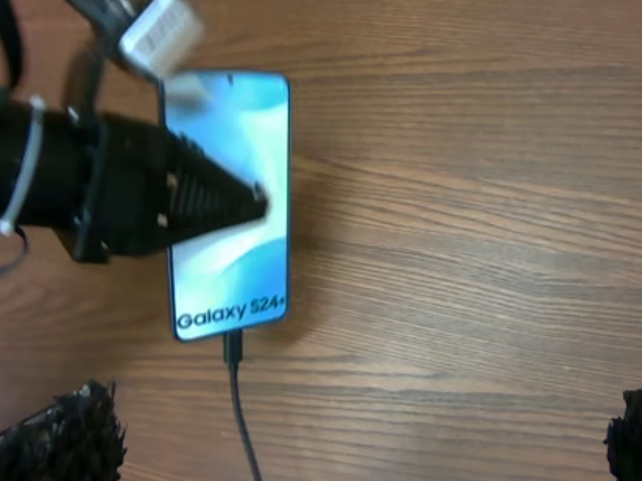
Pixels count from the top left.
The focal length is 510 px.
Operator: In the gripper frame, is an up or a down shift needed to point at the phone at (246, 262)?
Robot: Down.
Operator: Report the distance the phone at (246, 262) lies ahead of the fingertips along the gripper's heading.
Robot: 211 mm.
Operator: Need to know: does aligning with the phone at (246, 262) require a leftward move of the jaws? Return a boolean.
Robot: True
